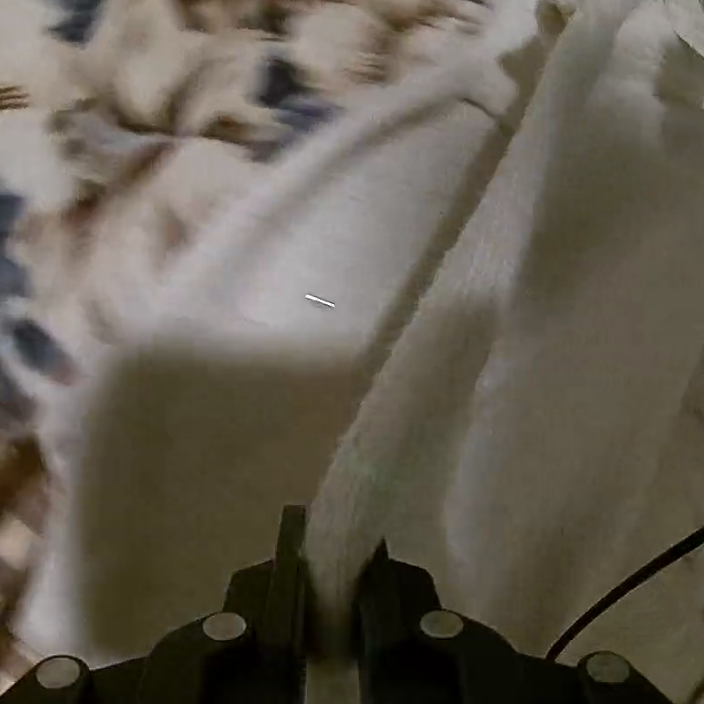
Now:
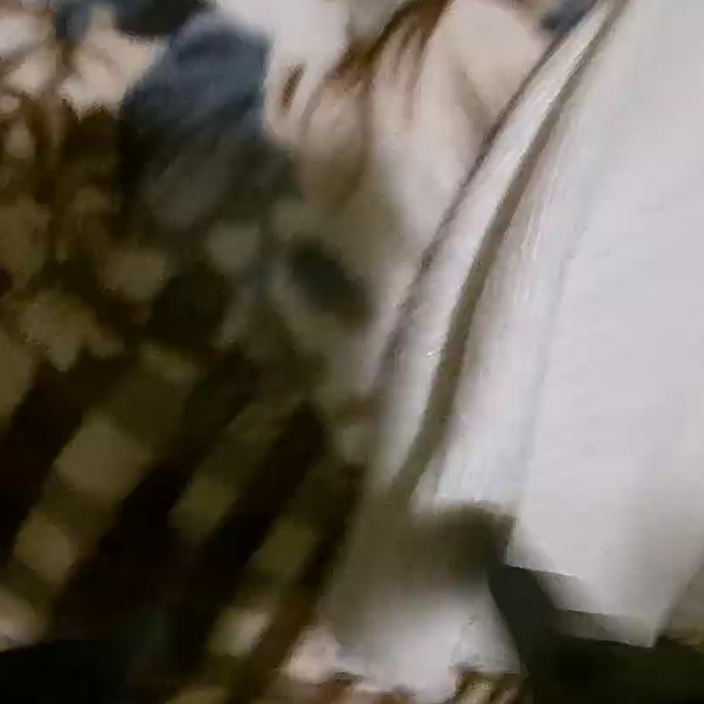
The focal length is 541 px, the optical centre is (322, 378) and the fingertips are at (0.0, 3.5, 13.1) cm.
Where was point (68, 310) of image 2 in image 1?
out of view
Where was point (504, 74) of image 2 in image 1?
[200, 199]
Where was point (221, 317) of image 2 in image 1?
out of view
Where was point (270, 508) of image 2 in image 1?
[1, 502]
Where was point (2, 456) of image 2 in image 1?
out of view
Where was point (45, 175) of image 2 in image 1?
out of view
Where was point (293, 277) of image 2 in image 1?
[17, 343]
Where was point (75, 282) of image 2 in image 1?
out of view
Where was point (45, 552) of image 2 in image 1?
out of view
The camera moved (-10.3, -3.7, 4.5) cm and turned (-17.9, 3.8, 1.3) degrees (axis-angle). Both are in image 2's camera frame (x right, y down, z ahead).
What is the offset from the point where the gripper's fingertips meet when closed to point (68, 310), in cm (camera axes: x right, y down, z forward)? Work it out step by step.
Match in image 1: out of view, so can't triangulate
Depth by eye ≈ 12.4 cm
Right of the camera ≈ -6.4 cm
Down from the camera ≈ -1.7 cm
Offset = (right, down, depth) − fingertips = (-6.4, -1.7, 12.4) − (0.0, 3.5, 13.1) = (-6.4, -5.2, -0.7) cm
Between the fingers? no
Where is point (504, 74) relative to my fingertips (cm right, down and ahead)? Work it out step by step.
Match in image 1: (200, 199)
Lens distortion: too large to triangulate
Depth by eye ≈ 16.8 cm
Right of the camera ≈ 6.7 cm
Down from the camera ≈ -11.2 cm
Offset = (right, down, depth) − fingertips = (6.7, -11.2, 16.8) − (0.0, 3.5, 13.1) = (6.7, -14.7, 3.7) cm
Between the fingers? no
